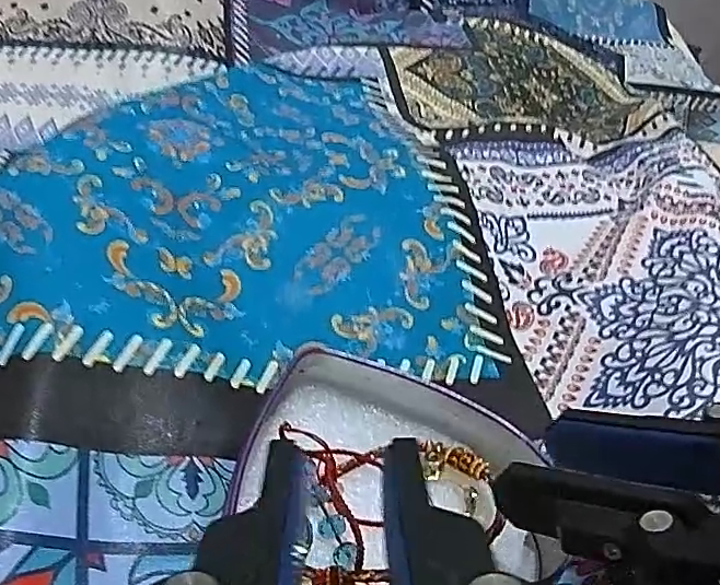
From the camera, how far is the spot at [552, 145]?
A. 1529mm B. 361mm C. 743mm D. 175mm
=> B
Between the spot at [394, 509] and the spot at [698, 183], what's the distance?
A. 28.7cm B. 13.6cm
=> A
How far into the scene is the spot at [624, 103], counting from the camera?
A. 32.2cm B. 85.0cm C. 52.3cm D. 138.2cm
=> C
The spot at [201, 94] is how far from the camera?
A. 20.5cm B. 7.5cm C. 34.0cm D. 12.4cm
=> C
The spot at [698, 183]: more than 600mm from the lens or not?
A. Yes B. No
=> B
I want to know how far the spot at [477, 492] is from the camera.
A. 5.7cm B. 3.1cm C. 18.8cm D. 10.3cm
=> C
